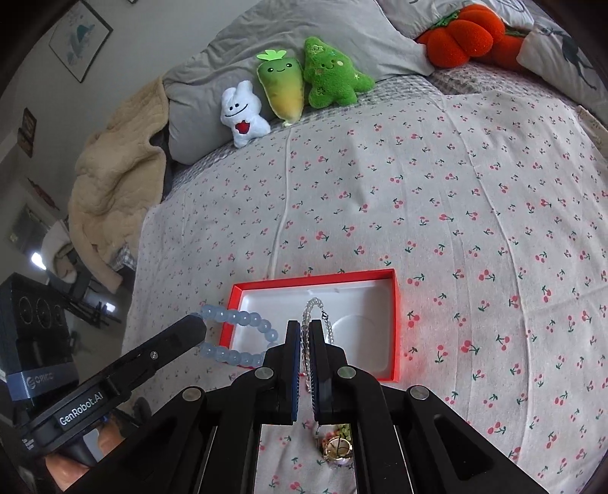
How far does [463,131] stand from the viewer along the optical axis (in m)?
0.254

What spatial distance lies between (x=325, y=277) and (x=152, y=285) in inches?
19.67

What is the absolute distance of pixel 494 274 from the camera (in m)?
0.182

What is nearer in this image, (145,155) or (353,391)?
(353,391)

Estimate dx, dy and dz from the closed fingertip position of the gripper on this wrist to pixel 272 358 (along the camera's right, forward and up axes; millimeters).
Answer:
(-15, -36, -2)

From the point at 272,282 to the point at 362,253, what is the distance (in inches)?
4.15

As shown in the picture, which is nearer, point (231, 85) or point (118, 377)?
point (118, 377)

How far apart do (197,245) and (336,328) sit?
353 millimetres

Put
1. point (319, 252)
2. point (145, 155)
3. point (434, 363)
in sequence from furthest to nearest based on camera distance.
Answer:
1. point (145, 155)
2. point (319, 252)
3. point (434, 363)

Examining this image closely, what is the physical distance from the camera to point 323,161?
351mm

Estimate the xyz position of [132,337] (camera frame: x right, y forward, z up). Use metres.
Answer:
(-0.449, 0.466, -0.181)

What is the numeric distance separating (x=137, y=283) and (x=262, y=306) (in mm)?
571

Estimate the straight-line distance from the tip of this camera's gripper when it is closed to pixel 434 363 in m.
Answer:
0.137

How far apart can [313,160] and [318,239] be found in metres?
0.155

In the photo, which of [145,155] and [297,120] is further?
[145,155]

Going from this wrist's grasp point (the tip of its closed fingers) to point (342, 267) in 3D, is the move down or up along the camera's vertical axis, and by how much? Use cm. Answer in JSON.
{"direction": "up", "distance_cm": 3.7}

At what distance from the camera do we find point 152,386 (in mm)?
326

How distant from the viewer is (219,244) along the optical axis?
1.303ft

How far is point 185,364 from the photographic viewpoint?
0.306 metres

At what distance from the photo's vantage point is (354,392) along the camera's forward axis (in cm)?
6.9

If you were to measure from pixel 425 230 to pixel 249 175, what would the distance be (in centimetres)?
33.7

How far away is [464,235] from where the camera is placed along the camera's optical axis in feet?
0.699

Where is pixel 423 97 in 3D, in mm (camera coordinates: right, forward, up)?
(218, 308, 314)

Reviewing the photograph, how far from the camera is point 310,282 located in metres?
0.228

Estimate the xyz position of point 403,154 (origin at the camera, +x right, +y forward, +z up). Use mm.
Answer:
(144, 294, 166)

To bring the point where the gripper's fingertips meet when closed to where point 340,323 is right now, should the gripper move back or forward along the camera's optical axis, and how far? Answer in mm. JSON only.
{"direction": "forward", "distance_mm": 80}

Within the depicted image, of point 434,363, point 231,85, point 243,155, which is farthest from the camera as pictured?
point 231,85
